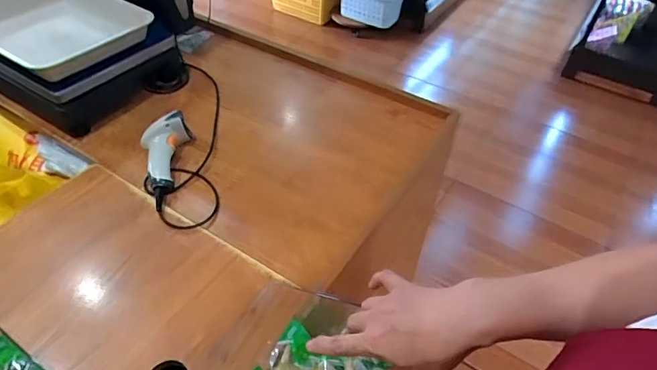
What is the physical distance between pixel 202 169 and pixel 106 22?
0.44 meters

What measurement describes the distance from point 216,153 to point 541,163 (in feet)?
6.23

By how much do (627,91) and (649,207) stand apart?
1.948 ft

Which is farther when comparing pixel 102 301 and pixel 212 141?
pixel 212 141

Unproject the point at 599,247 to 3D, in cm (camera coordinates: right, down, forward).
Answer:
(105.1, 24.3, 175.6)

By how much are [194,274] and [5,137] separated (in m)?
0.66

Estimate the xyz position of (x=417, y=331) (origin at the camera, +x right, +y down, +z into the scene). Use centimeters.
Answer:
(6.8, 11.2, 34.5)

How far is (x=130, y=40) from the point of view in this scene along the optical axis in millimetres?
916

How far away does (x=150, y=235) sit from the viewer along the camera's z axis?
0.70 meters

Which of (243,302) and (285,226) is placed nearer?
(243,302)

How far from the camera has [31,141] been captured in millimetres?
952

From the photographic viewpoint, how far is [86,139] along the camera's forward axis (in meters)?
0.86

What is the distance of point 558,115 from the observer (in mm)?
2314

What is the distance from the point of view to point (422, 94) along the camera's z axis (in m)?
2.50

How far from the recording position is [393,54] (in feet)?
8.90

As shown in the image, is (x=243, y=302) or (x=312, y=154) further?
(x=312, y=154)

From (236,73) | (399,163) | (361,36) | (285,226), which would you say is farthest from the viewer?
(361,36)

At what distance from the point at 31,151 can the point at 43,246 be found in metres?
0.36

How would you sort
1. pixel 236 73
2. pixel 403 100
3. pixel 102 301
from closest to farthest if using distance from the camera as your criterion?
pixel 102 301, pixel 403 100, pixel 236 73

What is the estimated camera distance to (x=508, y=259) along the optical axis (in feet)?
5.30

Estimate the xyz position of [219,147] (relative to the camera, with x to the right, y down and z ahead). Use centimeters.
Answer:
(-20.2, -7.0, 84.0)

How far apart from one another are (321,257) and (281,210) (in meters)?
0.12

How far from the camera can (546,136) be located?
232.1cm
